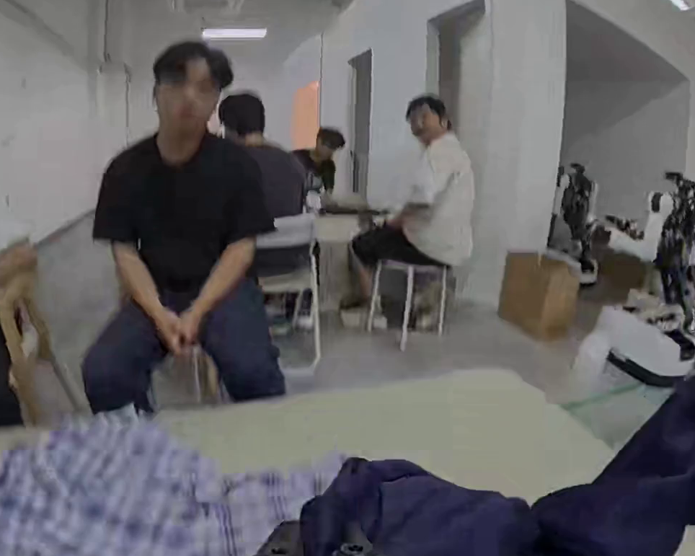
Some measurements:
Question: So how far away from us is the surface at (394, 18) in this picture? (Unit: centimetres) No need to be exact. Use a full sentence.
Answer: From the lens, the surface at (394, 18) is about 374 centimetres away.

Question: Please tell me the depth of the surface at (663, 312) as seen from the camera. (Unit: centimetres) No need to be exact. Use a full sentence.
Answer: From where the picture was taken, the surface at (663, 312) is about 196 centimetres away.

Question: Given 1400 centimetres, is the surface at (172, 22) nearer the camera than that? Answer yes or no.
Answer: yes

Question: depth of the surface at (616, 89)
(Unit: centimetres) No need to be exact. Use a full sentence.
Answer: Seen from the camera, the surface at (616, 89) lies at a depth of 368 centimetres.

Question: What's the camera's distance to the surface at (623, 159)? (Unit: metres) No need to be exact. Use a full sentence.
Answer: In this image, the depth of the surface at (623, 159) is roughly 3.75 metres.

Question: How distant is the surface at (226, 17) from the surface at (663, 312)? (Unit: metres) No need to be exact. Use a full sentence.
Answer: The segment joining the surface at (663, 312) and the surface at (226, 17) has a length of 8.44 metres.

